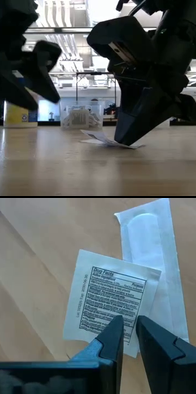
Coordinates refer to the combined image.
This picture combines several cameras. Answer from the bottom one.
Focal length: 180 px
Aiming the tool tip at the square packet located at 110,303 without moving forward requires 0.6 in left and 0.5 in up.
